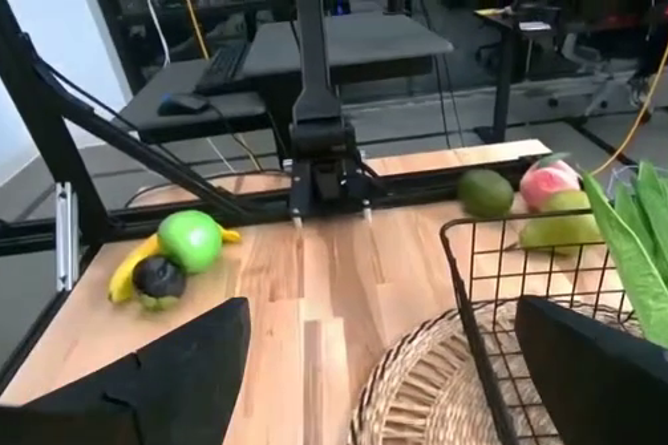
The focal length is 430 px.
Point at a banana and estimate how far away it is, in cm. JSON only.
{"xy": [120, 292], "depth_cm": 53.1}
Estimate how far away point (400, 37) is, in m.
1.058
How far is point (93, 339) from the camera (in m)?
0.491
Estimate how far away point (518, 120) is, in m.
3.283
